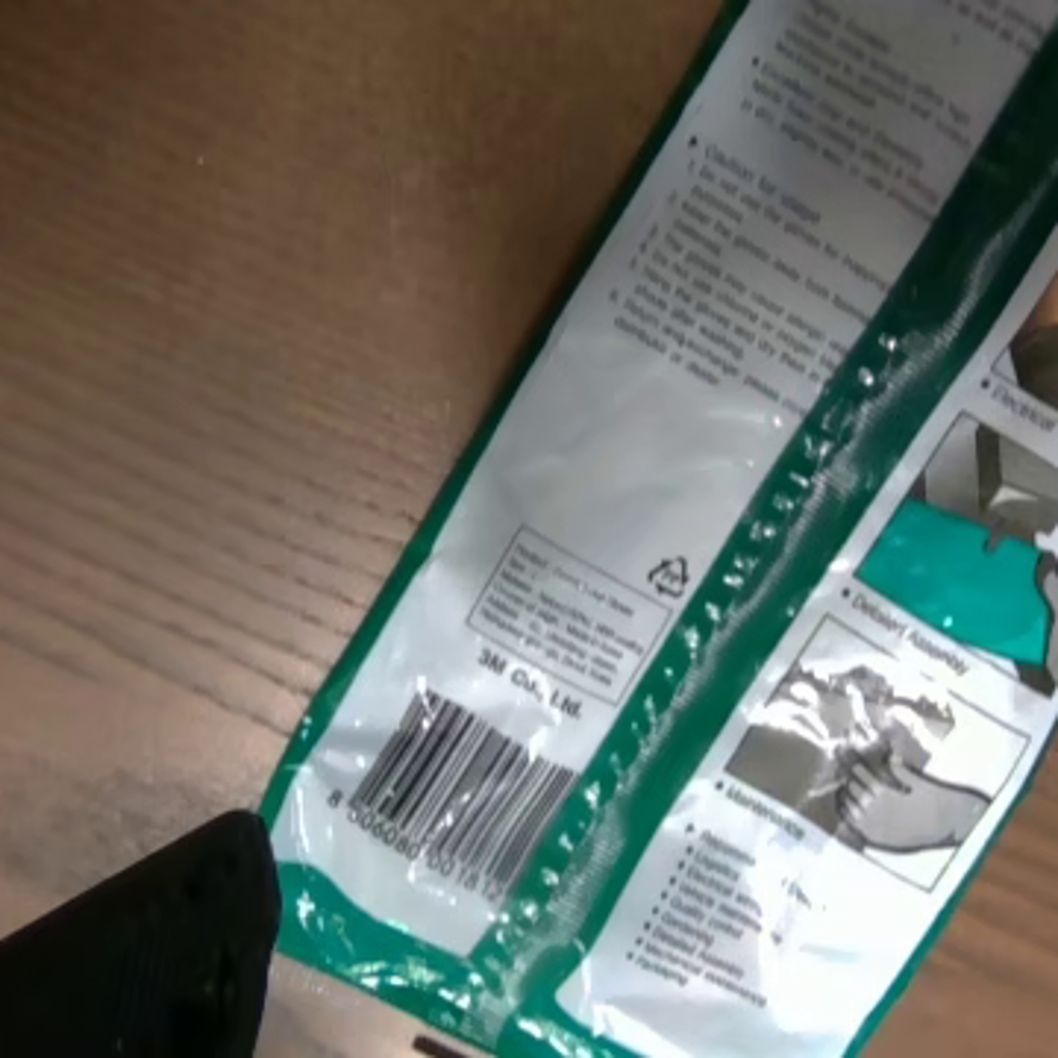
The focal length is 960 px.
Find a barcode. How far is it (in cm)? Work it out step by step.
Pixel: (456, 797)
Opposite edges: (382, 751), (537, 842)
Span in pixels = sqrt((537 - 382)^2 + (842 - 751)^2) = 180 px
True span: about 3.6 cm
Distance = focal length * true span / span in pixels = 960 * 3.6 / 180 = 19.2 cm
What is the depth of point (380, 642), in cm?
18.9
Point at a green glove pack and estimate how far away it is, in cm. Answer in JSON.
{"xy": [997, 224], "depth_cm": 17.8}
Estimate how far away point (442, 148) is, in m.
0.185
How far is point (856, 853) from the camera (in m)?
0.197
